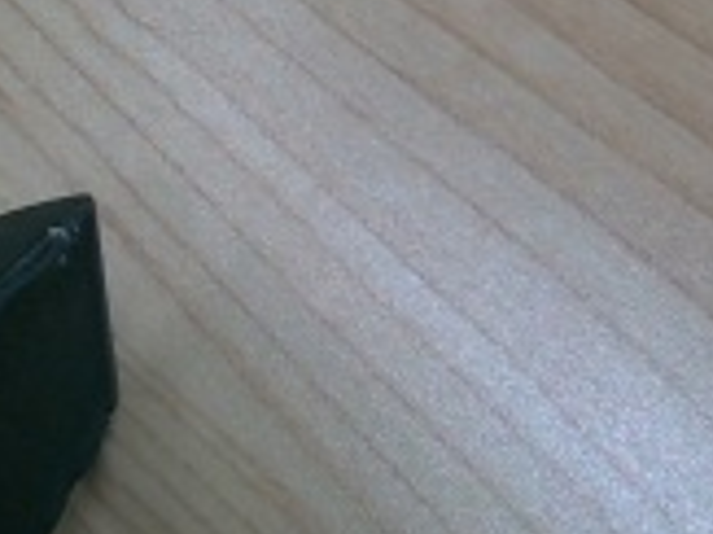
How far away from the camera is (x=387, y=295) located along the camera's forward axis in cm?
10.6

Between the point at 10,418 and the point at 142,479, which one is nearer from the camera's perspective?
the point at 10,418

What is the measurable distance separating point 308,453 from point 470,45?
53 millimetres

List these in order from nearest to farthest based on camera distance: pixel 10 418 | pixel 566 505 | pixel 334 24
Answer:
pixel 10 418 < pixel 566 505 < pixel 334 24

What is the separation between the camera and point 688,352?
0.327 ft

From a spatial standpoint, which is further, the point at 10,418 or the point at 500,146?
the point at 500,146

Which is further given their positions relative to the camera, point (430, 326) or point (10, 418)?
point (430, 326)

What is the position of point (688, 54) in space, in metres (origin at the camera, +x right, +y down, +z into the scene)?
(0.041, -0.026, 0.113)

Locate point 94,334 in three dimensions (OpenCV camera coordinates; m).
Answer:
(-0.023, 0.006, 0.087)

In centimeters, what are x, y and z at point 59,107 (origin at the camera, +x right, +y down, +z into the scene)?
(-3.6, -2.0, 11.9)

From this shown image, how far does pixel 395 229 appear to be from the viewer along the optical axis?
10.8cm

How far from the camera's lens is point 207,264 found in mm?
109

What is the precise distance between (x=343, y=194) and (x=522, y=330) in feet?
0.085

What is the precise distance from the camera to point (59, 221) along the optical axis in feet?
0.269

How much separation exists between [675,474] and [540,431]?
0.014 metres

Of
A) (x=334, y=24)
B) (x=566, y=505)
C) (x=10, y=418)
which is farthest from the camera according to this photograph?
(x=334, y=24)

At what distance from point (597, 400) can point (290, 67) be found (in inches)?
2.14

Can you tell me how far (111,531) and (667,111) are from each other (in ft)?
0.251

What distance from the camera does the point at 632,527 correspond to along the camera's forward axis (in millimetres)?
94

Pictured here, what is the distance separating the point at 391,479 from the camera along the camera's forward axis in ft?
0.323

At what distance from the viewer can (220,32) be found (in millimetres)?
121

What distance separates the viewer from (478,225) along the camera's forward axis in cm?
10.8

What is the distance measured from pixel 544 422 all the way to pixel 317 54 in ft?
0.173
